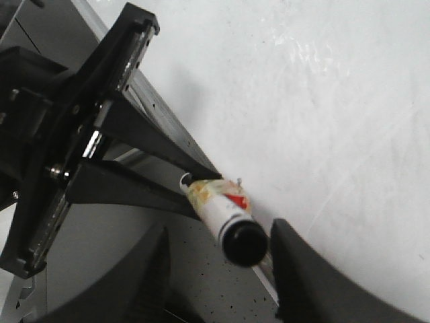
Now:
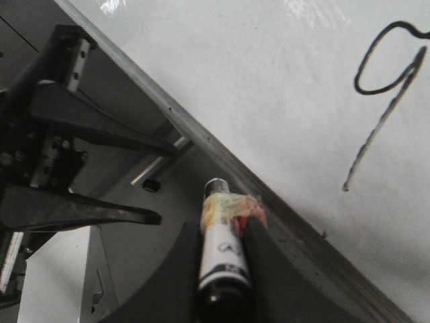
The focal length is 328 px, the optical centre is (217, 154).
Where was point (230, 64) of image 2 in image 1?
[229, 72]
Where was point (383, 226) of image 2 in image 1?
[354, 262]
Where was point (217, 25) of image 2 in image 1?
[223, 32]
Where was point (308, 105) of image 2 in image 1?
[300, 127]
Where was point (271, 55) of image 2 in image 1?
[274, 71]
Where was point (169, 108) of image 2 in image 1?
[153, 104]
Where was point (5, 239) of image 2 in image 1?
moved
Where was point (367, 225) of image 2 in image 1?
[338, 258]
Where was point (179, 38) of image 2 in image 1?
[181, 37]
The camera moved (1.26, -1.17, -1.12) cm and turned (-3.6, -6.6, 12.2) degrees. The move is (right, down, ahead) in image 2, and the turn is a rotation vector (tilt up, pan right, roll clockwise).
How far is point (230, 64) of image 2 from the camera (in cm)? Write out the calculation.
Same point in image 1: (229, 72)
Lens distortion: small
Without the rotation = (229, 72) rotated by (3.6, 6.6, -12.2) degrees = (247, 44)
Parallax in y = 44 − 64 = -20 px
Pixels from centre = 44 − 154 = -110 px
Depth = (focal length × move down − pixels from centre × move ahead) ÷ parallax = (328 × (-1.17) − (-110) × (-1.12)) ÷ (-20) = (-383.76 − 123.2) ÷ (-20) = -506.96 ÷ (-20) = 25.3 cm
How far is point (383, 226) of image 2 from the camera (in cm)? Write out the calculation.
Same point in image 1: (354, 262)
Lens distortion: small
Without the rotation = (354, 262) rotated by (3.6, 6.6, -12.2) degrees = (417, 209)
Parallax in x = 417 − 383 = 34 px
Pixels from centre = 417 − 217 = 200 px
Depth = (focal length × move right − pixels from centre × move ahead) ÷ parallax = (328 × 1.26 − 200 × (-1.12)) ÷ 34 = (413.28 − (-224)) ÷ 34 = 637.28 ÷ 34 = 18.7 cm
